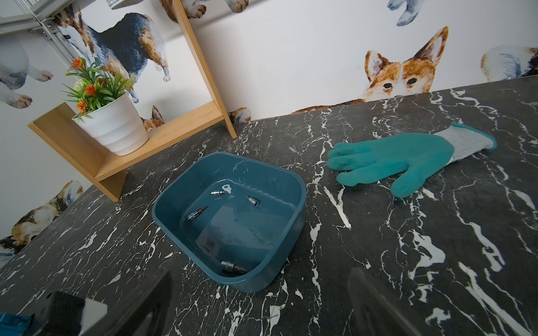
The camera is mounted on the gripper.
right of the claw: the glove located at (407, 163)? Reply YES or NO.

YES

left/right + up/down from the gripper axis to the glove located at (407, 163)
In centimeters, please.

22.1 cm right; 3.1 cm down.

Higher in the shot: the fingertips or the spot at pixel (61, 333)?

The fingertips.

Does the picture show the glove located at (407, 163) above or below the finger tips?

Above.

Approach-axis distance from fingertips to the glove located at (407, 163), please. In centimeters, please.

Approximately 19.9 cm.

